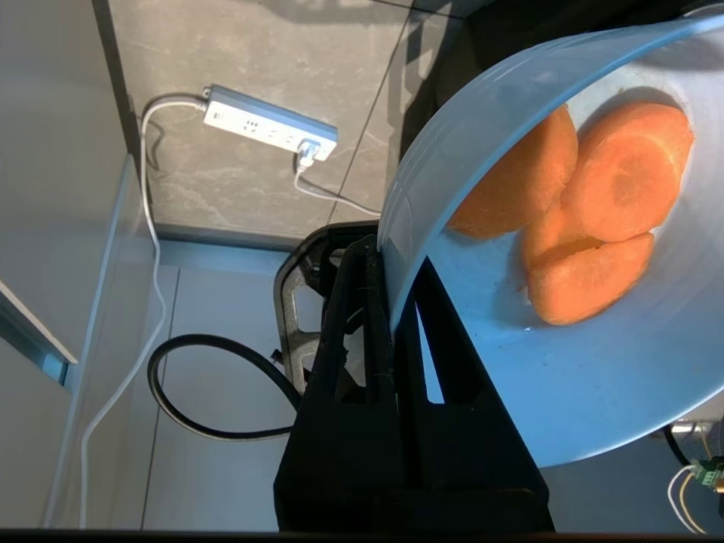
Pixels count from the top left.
The camera sees the power strip located at (238,114) at a depth of 74 cm.
The longest visible dimension of the power strip located at (238,114) is 21 cm.
The real width of the power strip located at (238,114) is roughly 6 cm.
